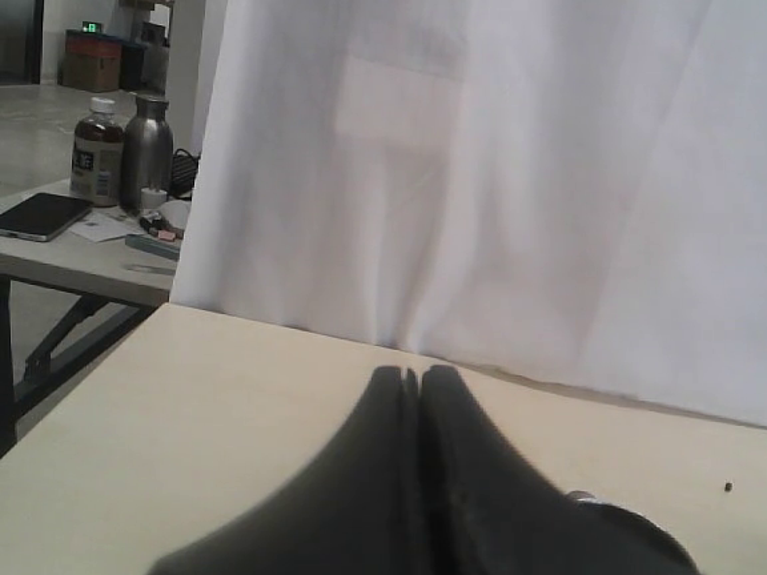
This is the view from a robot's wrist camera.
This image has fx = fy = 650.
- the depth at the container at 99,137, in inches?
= 40.0
